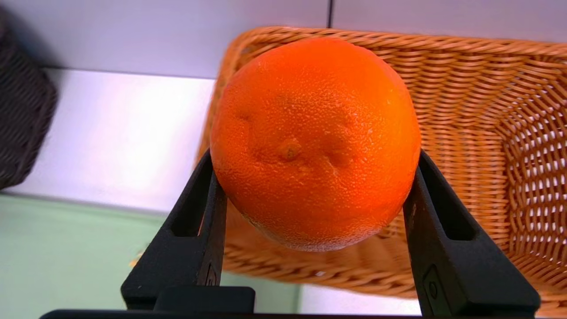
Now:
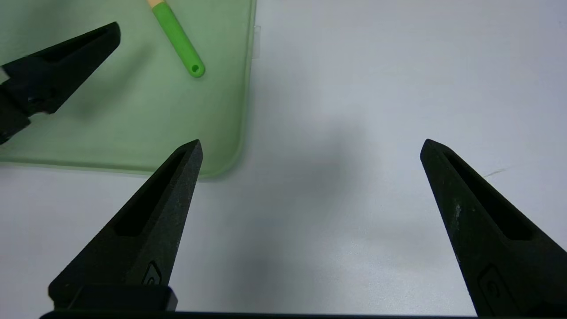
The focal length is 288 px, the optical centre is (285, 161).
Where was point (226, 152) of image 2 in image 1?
out of view
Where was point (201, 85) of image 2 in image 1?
out of view
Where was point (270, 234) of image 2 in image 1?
out of view
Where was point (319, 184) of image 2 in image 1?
out of view
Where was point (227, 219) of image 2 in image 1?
out of view
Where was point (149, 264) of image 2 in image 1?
on the gripper
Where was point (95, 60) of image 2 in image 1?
out of view
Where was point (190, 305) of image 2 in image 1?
out of view
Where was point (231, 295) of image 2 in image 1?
out of view
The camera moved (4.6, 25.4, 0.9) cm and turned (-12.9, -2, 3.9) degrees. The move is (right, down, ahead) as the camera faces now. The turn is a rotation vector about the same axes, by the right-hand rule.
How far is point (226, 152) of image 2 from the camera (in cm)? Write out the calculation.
Match in image 1: out of view, so can't triangulate
Depth by eye ≈ 24.7 cm
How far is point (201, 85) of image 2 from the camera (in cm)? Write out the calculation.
Match in image 1: out of view, so can't triangulate
Depth by eye ≈ 25.6 cm
